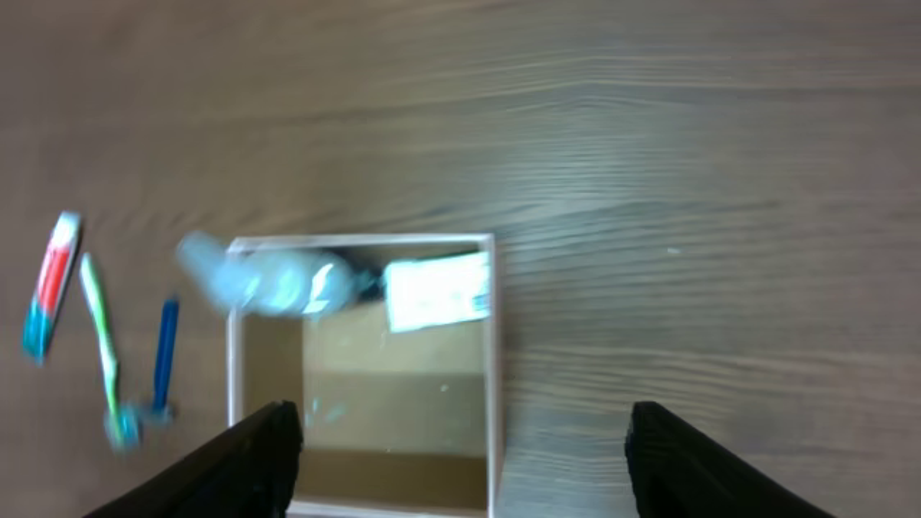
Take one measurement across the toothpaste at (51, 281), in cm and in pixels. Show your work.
Physical span ≈ 15.8 cm
Opposite edges: (30, 356), (72, 213)
Span in pixels = √((72 − 30)² + (356 − 213)²) = 149 px
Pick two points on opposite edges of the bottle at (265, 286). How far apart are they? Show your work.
Physical span ≈ 4.3 cm
Opposite edges: (261, 314), (271, 250)
Span in pixels = √((271 − 261)² + (314 − 250)²) = 65 px
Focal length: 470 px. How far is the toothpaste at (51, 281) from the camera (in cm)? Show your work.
Depth = focal length × physical span / span in pixels = 470 × 15.8 / 149 = 49.8 cm
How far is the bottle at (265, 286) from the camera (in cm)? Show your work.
Depth = focal length × physical span / span in pixels = 470 × 4.3 / 65 = 31.1 cm
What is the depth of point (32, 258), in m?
0.489
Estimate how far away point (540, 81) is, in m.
0.399
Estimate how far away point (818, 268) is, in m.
0.357
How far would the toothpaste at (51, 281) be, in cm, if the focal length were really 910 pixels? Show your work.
Depth = focal length × physical span / span in pixels = 910 × 15.8 / 149 = 96.5 cm
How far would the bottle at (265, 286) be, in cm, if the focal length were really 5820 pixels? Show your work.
Depth = focal length × physical span / span in pixels = 5820 × 4.3 / 65 = 385.0 cm
